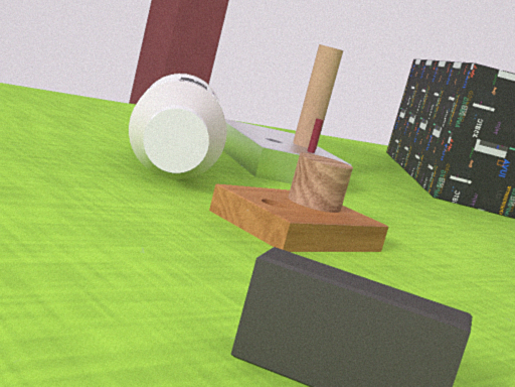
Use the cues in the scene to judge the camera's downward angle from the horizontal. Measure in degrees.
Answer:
11°
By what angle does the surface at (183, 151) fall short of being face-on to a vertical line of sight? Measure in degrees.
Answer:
90°
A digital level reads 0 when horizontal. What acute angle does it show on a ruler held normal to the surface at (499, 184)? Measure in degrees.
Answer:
0°
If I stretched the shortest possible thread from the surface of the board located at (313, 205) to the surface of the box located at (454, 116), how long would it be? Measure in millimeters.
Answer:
202 mm
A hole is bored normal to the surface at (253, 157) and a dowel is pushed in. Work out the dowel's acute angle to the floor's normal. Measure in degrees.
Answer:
90°
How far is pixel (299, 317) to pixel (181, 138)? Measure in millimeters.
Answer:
175 mm
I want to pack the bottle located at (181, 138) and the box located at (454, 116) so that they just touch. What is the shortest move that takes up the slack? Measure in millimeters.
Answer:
188 mm
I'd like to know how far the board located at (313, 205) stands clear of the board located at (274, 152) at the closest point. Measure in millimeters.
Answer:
76 mm
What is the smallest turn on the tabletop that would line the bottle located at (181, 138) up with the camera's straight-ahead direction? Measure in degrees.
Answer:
8°
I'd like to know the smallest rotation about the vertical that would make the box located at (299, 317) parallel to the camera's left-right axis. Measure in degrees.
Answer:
19°
